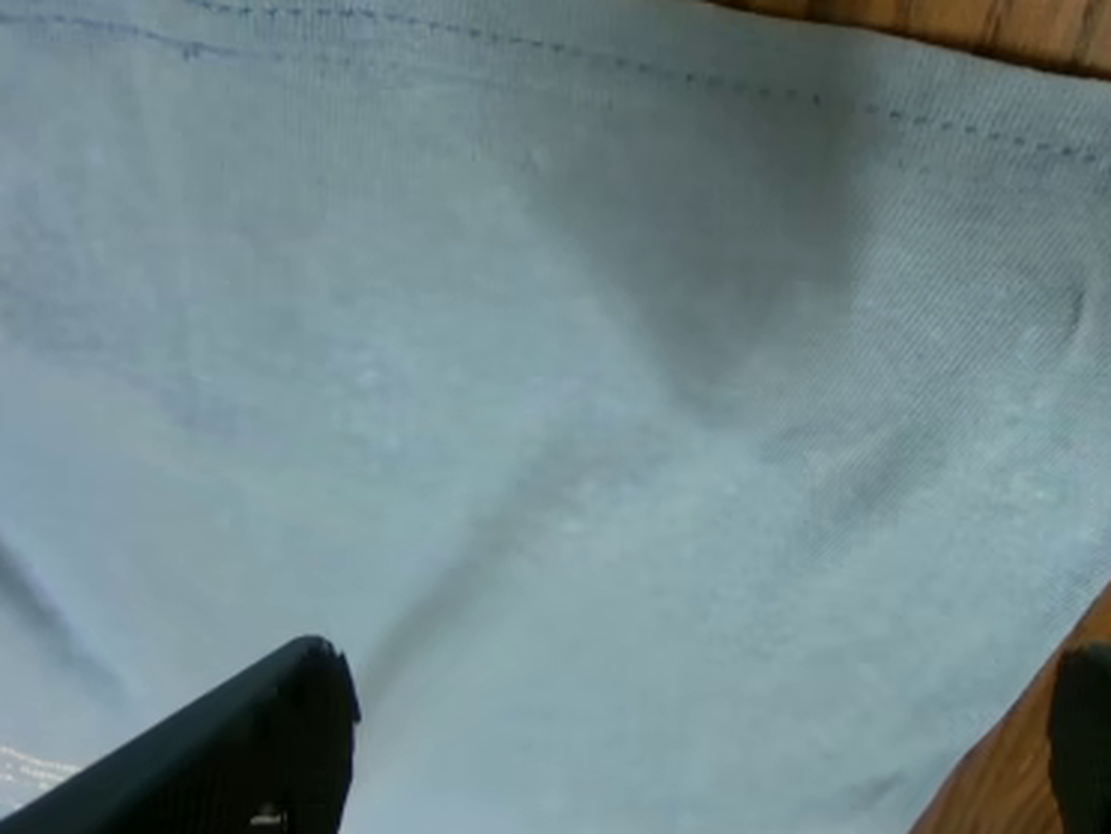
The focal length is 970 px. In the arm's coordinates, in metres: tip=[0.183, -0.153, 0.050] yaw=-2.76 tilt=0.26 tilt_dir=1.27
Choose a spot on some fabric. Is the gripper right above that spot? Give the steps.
Fabric: at (631, 351)
Going straight down, the gripper lands at: (769, 337)
Offset right in the picture ≈ -0.021 m
Offset up in the picture ≈ -0.006 m
Picture right, in the arm's axes = (cos(yaw), sin(yaw)) = (cos(-2.76), sin(-2.76)) = (-0.928, -0.372)
Picture up, in the arm's axes = (-sin(yaw), cos(yaw)) = (0.372, -0.928)
Move = offset right × picture right + offset up × picture up = -0.021 × (-0.928, -0.372) + (-0.006) × (0.372, -0.928) = (0.017, 0.013) m
Target = tip + move = (0.183, -0.153) + (0.017, 0.013) = (0.200, -0.140) m
Length of the move = √(0.017² + 0.013²) = 0.021 m
Lined up (within 0.02 m)? 0.021 ≥ 0.02, so no
